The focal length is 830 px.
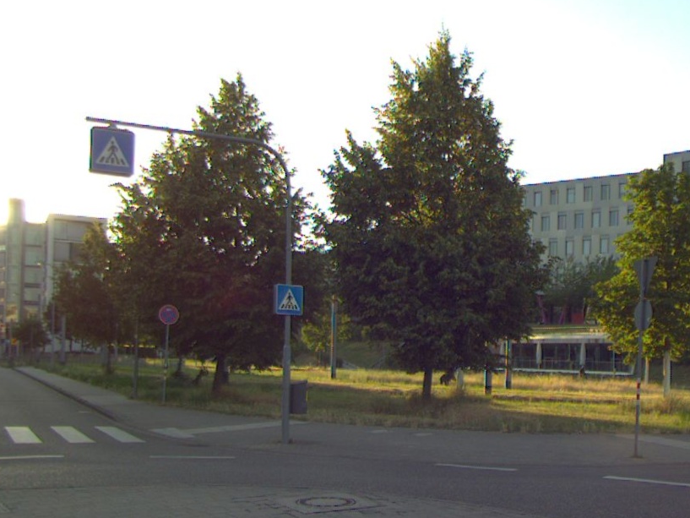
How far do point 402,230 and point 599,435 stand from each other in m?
8.89

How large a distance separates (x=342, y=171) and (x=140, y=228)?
864 cm

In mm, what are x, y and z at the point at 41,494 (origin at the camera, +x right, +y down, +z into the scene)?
(-3508, 2637, 9837)

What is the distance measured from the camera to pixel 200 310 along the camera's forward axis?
28719mm

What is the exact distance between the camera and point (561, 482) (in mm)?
11051

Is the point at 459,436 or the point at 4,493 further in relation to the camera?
the point at 459,436

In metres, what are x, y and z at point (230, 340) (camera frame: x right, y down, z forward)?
(-4.36, 3.02, 32.57)

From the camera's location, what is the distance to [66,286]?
46.2 meters

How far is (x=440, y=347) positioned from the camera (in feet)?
71.9

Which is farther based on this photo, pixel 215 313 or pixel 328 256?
pixel 215 313

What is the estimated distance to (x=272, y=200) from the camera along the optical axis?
32.4m

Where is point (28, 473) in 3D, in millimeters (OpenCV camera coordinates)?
(-4338, 2858, 11705)

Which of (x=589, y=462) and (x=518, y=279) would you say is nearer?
(x=589, y=462)

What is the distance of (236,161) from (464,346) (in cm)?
1158

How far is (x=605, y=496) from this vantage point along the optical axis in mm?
9573

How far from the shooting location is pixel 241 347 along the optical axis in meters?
29.6

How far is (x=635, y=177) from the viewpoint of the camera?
28.7 m

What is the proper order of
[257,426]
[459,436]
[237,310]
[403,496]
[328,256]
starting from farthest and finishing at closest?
[237,310] > [328,256] > [257,426] > [459,436] > [403,496]

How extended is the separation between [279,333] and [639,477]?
22.3m

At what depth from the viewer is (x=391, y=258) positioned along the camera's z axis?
22501mm

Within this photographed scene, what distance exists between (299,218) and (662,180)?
42.9 ft

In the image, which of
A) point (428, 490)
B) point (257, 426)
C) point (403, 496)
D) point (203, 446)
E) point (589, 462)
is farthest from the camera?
point (257, 426)

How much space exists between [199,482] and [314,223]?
15.5 meters
